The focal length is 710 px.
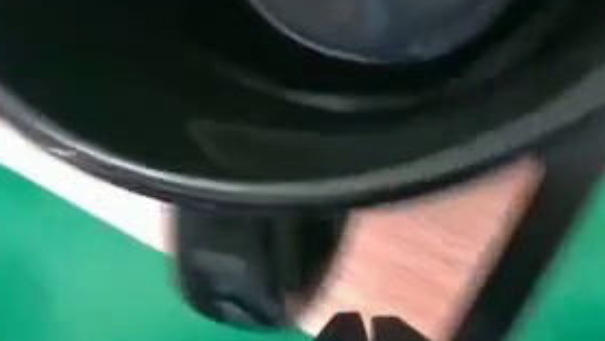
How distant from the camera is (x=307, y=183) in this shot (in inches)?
3.04

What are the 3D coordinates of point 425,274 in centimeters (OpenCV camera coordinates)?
(2.8, 2.4, 16.0)

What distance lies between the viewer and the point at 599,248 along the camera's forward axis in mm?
288

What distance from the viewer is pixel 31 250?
13.78 inches

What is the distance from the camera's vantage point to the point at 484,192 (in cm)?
15.4

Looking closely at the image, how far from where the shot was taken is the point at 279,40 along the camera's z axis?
0.15m

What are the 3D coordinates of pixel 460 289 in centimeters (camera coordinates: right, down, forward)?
(3.6, 2.7, 15.7)

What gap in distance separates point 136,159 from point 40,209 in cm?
28.8

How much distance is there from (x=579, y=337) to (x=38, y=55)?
262 millimetres

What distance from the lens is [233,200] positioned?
7.9 centimetres

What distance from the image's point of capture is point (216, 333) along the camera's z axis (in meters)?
0.33

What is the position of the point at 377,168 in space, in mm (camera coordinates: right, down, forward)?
(8, 0, 76)

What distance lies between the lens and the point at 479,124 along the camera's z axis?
7.6 cm

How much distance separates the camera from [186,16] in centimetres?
13.7
